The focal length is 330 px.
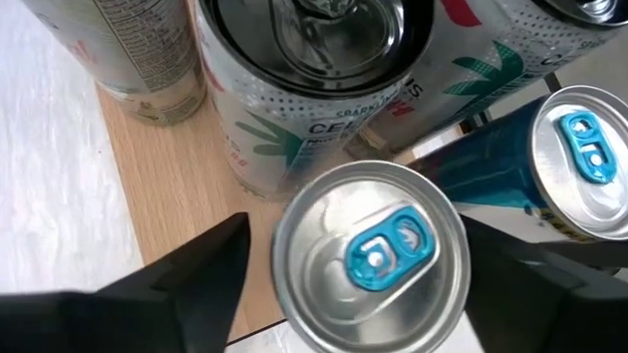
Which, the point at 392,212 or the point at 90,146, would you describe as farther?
the point at 90,146

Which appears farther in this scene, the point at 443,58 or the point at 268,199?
the point at 268,199

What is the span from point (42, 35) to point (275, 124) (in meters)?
0.277

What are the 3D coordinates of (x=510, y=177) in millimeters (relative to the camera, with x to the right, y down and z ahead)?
(67, 0, 111)

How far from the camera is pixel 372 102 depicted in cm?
7.7

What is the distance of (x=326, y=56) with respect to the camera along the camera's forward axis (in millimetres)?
72

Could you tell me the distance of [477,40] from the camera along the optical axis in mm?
103

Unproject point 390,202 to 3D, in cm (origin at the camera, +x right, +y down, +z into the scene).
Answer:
(2.0, 0.7, 8.6)

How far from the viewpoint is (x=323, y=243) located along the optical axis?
8.1 cm

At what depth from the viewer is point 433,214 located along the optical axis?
8.6cm

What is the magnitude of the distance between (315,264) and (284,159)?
43 millimetres

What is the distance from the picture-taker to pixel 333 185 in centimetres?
8.5

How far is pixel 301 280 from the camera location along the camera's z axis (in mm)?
79

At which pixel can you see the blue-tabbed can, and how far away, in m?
[369, 259], 0.081 m

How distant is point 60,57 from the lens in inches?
9.76

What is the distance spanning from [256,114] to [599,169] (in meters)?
0.111

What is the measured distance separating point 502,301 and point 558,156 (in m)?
0.059

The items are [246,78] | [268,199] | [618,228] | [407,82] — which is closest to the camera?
[246,78]
